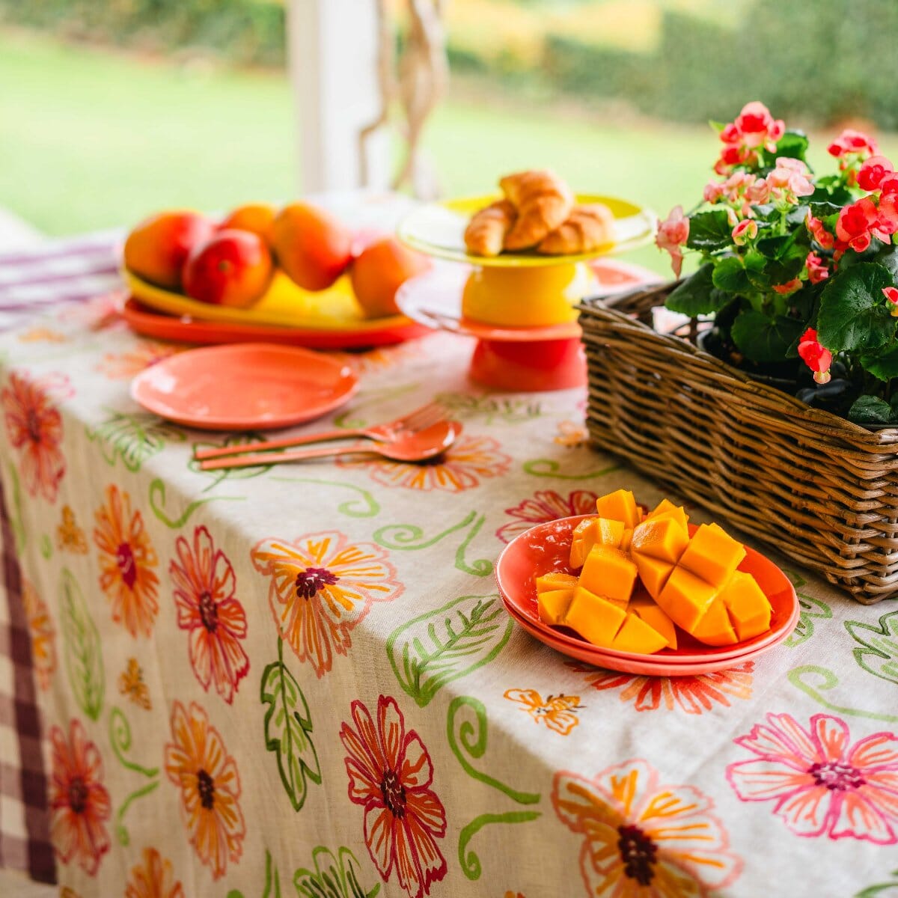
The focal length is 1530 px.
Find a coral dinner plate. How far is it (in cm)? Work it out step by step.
Pixel: (663, 663)
Edge pixels: (495, 576), (784, 638)
Apparent size = √((784 − 495)² + (638 − 576)²) = 296 px
Actual size ≈ 18.9 cm
Distance from the camera = focal length × actual size ÷ apparent size = 1530 × 18.9 ÷ 296 = 97.7 cm
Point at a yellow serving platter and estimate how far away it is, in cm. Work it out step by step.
Pixel: (273, 307)
Edge pixels: (133, 293), (408, 320)
Apparent size = √((408 − 133)² + (320 − 293)²) = 276 px
Actual size ≈ 26.7 cm
Distance from the camera = focal length × actual size ÷ apparent size = 1530 × 26.7 ÷ 276 = 148.0 cm
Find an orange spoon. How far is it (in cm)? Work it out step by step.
Pixel: (388, 450)
Edge pixels: (199, 466), (459, 432)
Apparent size = √((459 − 199)² + (466 − 432)²) = 262 px
Actual size ≈ 21.1 cm
Distance from the camera = focal length × actual size ÷ apparent size = 1530 × 21.1 ÷ 262 = 123.2 cm
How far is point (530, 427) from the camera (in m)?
1.273
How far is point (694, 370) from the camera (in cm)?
108.7
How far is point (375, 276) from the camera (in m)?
1.439
